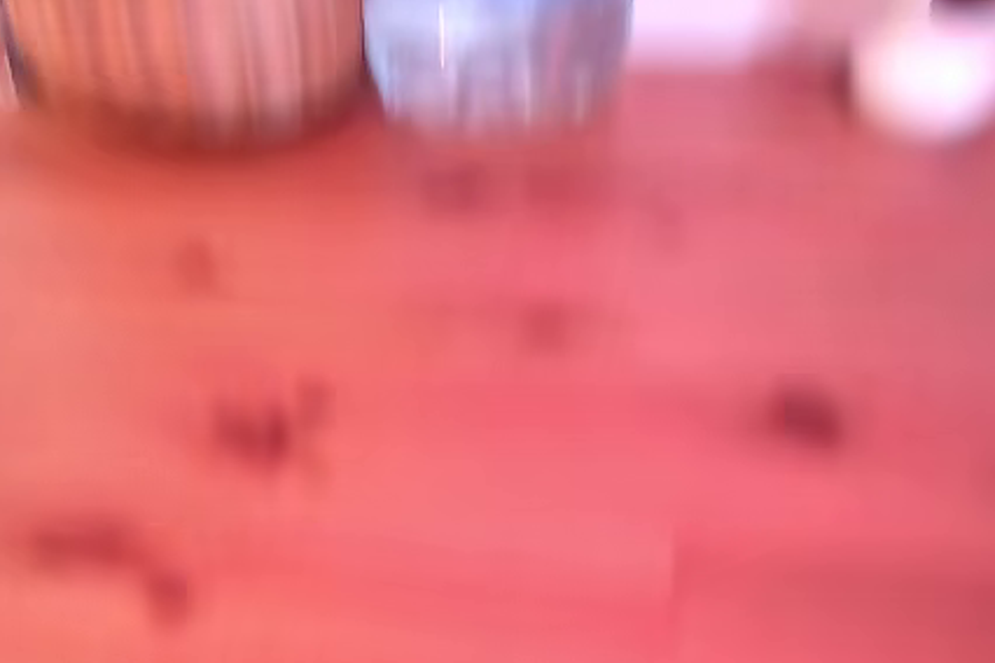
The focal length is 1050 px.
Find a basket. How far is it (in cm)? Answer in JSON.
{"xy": [220, 31], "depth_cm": 55.4}
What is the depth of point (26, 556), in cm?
33.9
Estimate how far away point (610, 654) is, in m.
0.30
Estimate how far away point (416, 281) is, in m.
0.46
